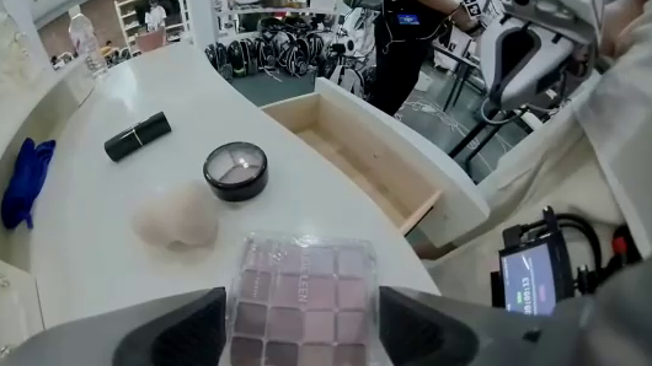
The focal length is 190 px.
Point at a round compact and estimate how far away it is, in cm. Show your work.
Location: (235, 170)
Edges: (204, 174), (266, 169)
Apparent size = sqrt((266 - 204)^2 + (174 - 169)^2) = 62 px
Actual size ≈ 4.6 cm
Distance from the camera = focal length * actual size / apparent size = 190 * 4.6 / 62 = 14.1 cm
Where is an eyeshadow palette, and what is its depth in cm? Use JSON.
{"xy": [300, 324], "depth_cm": 9.7}
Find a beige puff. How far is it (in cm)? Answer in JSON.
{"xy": [183, 215], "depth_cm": 9.5}
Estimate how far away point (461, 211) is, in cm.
22.9
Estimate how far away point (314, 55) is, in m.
2.216
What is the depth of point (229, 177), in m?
0.128
